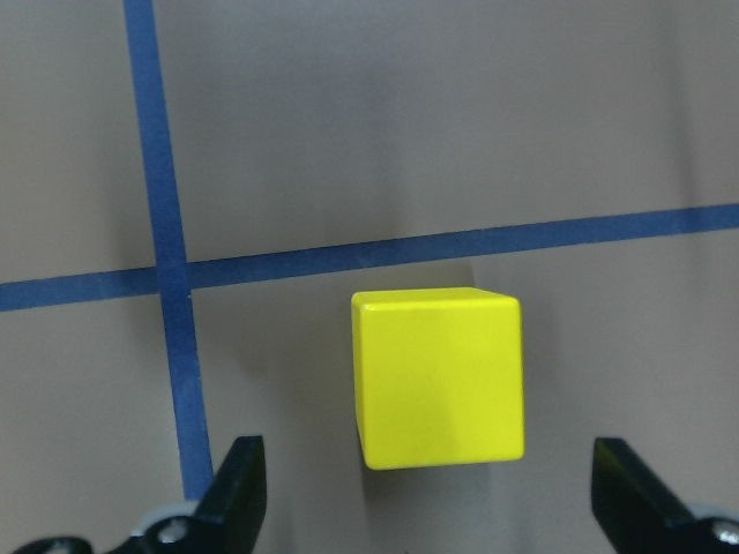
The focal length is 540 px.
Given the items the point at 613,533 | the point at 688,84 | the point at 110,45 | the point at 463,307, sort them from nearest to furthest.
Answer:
the point at 613,533
the point at 463,307
the point at 110,45
the point at 688,84

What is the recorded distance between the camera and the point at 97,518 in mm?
208

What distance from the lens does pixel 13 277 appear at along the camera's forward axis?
0.654ft

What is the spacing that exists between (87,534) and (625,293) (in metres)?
0.23

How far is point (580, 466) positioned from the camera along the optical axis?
22.9cm

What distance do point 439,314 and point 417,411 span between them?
3.0 centimetres

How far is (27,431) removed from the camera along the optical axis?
20.3 centimetres

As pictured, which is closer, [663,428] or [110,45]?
[110,45]

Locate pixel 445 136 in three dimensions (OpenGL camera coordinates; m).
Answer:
(0.026, 0.055, -0.212)

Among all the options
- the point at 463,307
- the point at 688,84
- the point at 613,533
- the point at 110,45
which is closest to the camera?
the point at 613,533

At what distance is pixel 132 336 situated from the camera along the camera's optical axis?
0.20 meters

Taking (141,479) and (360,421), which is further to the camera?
(141,479)

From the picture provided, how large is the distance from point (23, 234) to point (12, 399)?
0.06 m

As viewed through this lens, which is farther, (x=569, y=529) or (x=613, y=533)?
(x=569, y=529)

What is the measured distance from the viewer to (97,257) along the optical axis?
0.20 meters

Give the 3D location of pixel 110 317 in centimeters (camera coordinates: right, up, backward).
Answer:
(-10.1, -1.6, -20.3)

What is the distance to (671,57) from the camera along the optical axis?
218 mm

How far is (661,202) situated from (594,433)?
100 millimetres

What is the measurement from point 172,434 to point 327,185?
0.11 m

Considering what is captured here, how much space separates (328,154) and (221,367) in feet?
0.30

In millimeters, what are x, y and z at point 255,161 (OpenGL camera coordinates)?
(-47, 44, -206)

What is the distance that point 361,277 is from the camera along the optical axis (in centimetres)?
21.2

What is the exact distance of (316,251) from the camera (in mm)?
210
